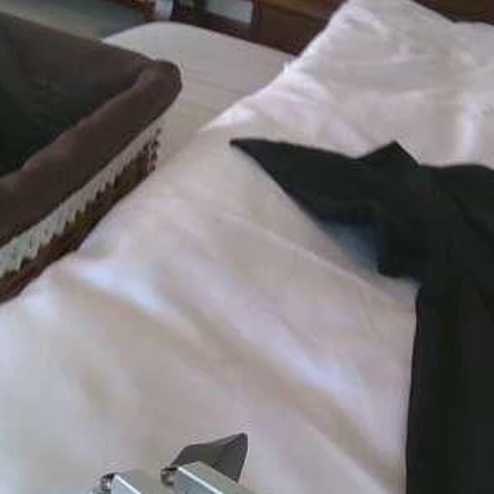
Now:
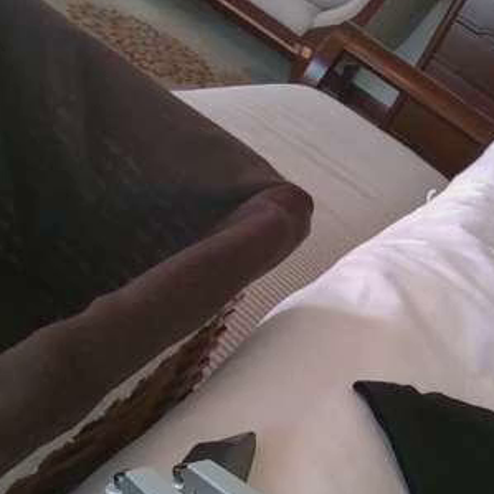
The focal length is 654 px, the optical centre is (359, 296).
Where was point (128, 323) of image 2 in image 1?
[97, 131]
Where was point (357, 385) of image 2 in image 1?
[232, 145]
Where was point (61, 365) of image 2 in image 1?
[76, 146]
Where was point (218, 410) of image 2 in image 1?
[161, 171]
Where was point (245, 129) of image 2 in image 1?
hidden
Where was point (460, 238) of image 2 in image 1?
[300, 79]
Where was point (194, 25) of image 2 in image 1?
[34, 5]
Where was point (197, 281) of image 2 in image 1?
[124, 113]
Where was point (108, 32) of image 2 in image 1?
out of view
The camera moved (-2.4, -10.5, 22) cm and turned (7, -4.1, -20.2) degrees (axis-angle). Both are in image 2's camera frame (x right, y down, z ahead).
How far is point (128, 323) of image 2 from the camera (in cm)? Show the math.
Match in image 1: (97, 131)
Lens distortion: small
With the camera's turn undone = (97, 131) rotated by (-7, 4.1, 20.2) degrees = (211, 147)
Shift in y = 147 − 323 = -176 px
Pixels from centre = 147 − 296 = -149 px
Depth = (focal length × move down − pixels from centre × move ahead) ÷ shift = (654 × (-10.5) − (-149) × 22) ÷ (-176) = (-6867 − (-3278)) ÷ (-176) = -3589 ÷ (-176) = 20.4 cm
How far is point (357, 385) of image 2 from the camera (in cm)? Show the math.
Match in image 1: (232, 145)
Lens distortion: small
With the camera's turn undone = (232, 145) rotated by (-7, 4.1, 20.2) degrees = (326, 201)
Shift in y = 201 − 385 = -184 px
Pixels from centre = 201 − 296 = -95 px
Depth = (focal length × move down − pixels from centre × move ahead) ÷ shift = (654 × (-10.5) − (-95) × 22) ÷ (-184) = (-6867 − (-2090)) ÷ (-184) = -4777 ÷ (-184) = 26.0 cm
